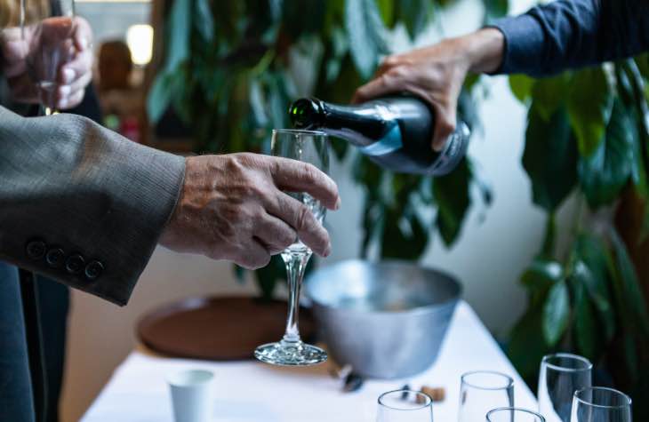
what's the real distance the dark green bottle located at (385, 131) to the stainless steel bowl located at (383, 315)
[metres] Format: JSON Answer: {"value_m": 0.275}
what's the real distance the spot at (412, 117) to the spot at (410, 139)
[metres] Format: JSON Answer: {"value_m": 0.026}
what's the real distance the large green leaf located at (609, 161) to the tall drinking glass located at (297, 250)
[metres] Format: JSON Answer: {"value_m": 0.699}
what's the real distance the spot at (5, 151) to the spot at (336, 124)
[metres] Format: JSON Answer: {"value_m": 0.341}
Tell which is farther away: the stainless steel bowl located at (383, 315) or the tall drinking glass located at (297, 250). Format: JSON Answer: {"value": "stainless steel bowl"}
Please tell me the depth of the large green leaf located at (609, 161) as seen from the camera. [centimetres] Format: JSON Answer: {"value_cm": 161.5}
